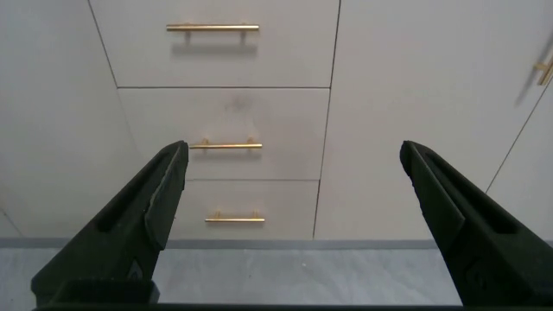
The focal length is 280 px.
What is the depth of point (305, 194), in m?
0.673
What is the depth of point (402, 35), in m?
0.466
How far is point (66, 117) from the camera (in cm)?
56.7
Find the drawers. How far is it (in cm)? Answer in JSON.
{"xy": [216, 112], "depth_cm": 55.1}
